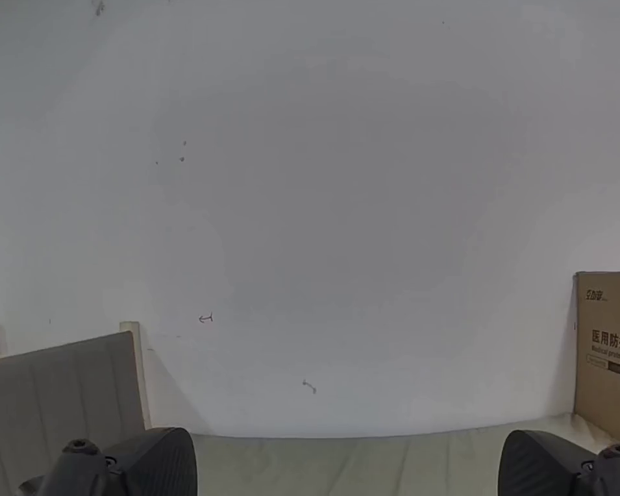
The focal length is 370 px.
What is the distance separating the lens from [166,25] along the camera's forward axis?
1315mm

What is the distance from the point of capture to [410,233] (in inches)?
44.44

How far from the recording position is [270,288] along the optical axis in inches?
45.97

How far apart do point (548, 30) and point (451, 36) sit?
0.447 meters

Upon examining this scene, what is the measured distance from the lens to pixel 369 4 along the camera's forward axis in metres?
1.216

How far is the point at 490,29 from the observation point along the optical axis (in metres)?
1.150

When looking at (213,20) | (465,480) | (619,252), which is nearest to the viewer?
(465,480)

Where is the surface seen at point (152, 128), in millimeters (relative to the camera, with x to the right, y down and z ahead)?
(-596, -450, 1272)

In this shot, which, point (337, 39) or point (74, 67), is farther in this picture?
point (74, 67)

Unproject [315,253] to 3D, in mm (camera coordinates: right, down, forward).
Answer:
(18, 17, 1159)

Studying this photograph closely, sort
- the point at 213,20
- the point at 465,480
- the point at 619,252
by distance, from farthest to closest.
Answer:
the point at 213,20 → the point at 619,252 → the point at 465,480

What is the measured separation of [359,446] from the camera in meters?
0.990

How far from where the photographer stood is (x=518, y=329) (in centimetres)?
105.9

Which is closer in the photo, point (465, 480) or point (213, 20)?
point (465, 480)

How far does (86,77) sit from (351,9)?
3.776ft

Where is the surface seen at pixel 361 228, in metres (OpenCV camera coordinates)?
(0.162, -0.061, 1.148)

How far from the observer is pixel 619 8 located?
3.533ft

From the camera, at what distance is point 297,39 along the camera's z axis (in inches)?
48.57

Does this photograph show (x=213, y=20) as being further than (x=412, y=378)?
Yes

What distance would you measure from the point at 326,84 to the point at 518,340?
108.6 cm

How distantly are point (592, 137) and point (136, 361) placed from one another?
6.021 ft

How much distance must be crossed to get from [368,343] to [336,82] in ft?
2.897

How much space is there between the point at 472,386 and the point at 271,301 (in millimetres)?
711
